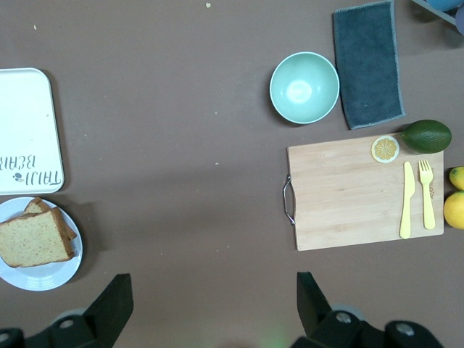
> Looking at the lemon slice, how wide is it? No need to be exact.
roughly 0.06 metres
